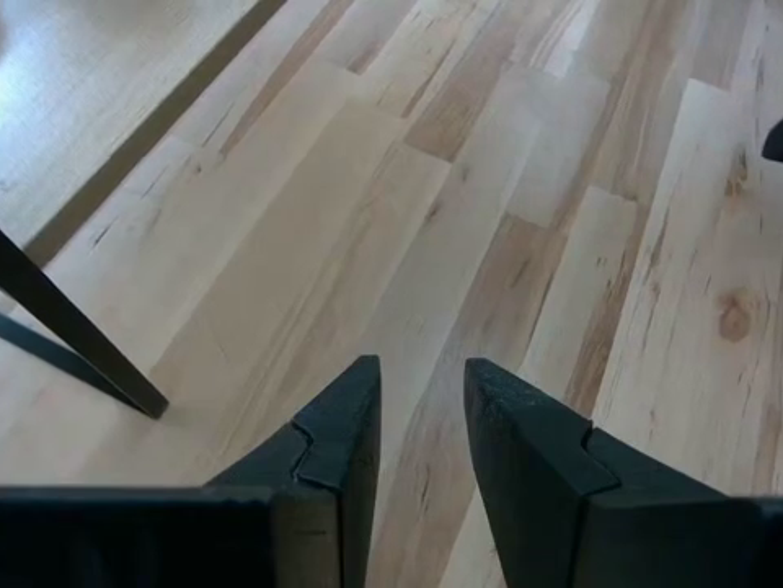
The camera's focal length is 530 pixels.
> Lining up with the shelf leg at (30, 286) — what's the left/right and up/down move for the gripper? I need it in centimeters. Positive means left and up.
[10.8, 0.8]
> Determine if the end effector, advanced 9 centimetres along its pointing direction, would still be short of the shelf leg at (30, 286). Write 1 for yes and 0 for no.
0
